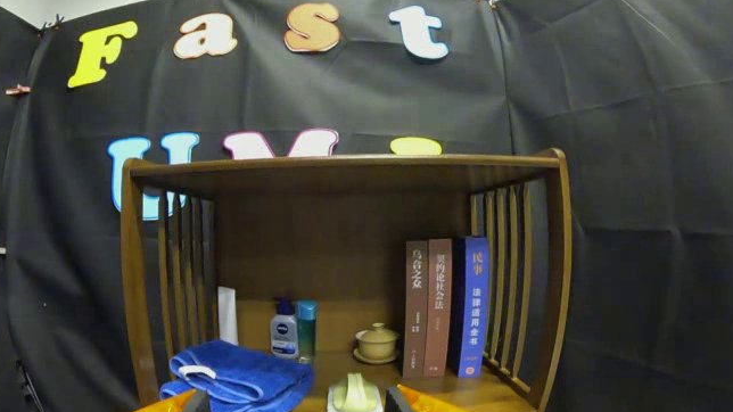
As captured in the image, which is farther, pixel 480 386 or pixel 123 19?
pixel 123 19

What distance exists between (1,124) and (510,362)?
1.768 m

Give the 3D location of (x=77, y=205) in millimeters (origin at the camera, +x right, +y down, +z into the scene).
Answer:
(-938, -26, 962)

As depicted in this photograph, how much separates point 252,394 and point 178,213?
34.0 cm

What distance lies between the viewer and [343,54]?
1.210 meters

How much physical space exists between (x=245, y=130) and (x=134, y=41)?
26.44 inches

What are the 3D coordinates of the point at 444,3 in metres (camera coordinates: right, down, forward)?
(0.366, -0.969, 1.327)

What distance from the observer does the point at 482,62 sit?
128.1 centimetres

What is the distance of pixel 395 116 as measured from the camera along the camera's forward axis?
1.193 metres

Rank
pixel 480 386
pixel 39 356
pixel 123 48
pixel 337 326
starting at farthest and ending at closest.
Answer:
1. pixel 123 48
2. pixel 39 356
3. pixel 337 326
4. pixel 480 386

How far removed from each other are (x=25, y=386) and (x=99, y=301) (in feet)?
1.967

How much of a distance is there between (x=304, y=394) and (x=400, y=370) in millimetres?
196

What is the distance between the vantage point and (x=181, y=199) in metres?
0.603

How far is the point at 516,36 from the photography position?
1.259 m

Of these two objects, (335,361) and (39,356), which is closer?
(335,361)

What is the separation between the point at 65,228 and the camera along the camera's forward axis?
36.99 inches

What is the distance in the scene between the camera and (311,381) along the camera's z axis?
1.711 ft

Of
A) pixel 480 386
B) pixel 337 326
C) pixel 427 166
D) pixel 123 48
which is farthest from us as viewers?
pixel 123 48

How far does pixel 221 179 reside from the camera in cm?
48.6

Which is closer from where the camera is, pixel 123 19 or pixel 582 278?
pixel 582 278

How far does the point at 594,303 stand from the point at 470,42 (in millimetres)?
1121

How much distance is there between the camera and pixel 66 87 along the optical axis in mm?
1023

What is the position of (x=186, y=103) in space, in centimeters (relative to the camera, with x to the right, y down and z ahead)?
(-57.9, -40.8, 109.4)
